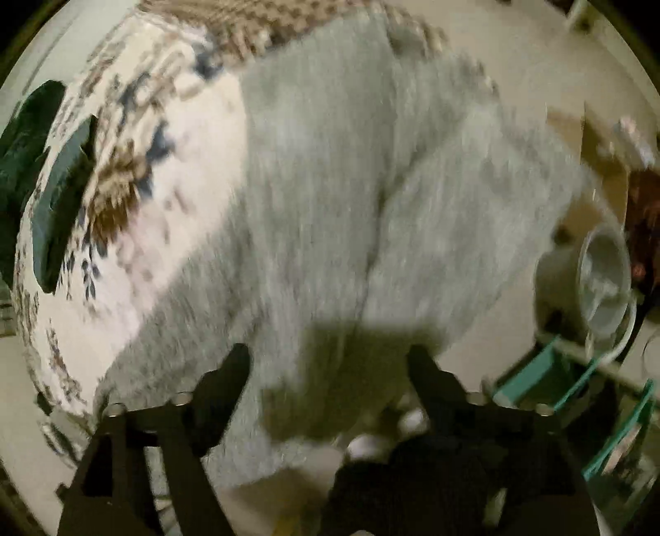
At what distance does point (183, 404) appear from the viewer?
2.94 inches

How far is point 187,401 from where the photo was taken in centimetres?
7.7

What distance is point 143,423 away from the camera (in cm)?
6.1

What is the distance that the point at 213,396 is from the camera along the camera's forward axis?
0.081 meters

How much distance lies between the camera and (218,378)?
9.3 centimetres

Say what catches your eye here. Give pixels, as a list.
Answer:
- white bucket [597,276]
- teal rack [578,383]
